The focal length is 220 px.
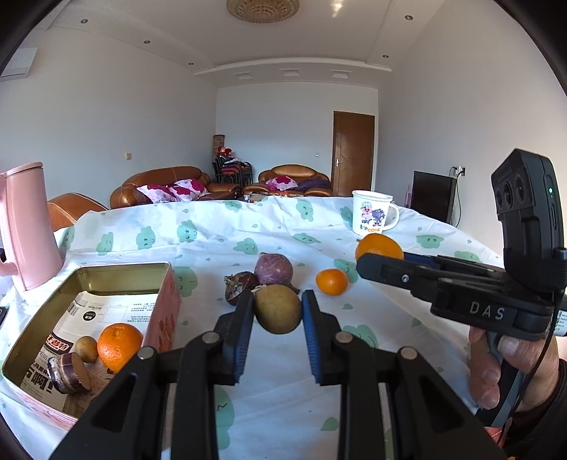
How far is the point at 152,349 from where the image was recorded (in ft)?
0.217

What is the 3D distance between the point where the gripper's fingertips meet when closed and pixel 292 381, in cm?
7.8

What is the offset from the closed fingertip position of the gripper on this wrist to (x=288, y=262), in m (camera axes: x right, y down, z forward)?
(0.013, -0.011, 0.127)

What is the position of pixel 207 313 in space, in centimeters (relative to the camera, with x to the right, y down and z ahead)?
(-7.7, 7.9, 22.1)

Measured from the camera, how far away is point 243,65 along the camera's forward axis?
9.632 ft

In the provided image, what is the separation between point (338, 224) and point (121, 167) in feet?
9.487

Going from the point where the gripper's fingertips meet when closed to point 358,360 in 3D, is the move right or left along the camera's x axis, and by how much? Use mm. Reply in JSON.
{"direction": "right", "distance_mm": 29}

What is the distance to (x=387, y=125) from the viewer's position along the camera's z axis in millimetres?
3149

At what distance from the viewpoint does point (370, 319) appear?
21.6 cm

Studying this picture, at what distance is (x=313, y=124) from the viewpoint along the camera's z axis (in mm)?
3994

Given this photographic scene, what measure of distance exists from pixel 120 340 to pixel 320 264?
0.287 meters

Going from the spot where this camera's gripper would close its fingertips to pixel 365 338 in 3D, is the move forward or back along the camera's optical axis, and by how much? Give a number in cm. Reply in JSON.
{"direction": "forward", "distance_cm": 5.8}

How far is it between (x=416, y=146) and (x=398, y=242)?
2575 mm

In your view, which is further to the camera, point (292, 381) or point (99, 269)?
point (99, 269)

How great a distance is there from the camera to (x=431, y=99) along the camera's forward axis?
152.5cm

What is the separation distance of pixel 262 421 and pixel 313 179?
155.31 inches

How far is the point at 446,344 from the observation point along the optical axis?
159 millimetres

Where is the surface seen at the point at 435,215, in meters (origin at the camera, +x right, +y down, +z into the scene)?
(1.322, -0.226, 1.456)

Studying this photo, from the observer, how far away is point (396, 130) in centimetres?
277.6

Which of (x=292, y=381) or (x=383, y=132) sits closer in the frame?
(x=292, y=381)

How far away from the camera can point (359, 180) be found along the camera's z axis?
4.194m

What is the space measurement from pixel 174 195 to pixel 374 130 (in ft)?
13.046

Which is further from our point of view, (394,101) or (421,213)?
(394,101)

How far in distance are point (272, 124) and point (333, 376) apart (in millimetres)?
4804

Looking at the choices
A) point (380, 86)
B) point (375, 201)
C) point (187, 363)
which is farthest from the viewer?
point (380, 86)

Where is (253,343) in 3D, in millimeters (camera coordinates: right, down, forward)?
(-22, 94, 185)

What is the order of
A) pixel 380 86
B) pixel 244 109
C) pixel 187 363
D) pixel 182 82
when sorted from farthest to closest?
pixel 244 109
pixel 380 86
pixel 182 82
pixel 187 363
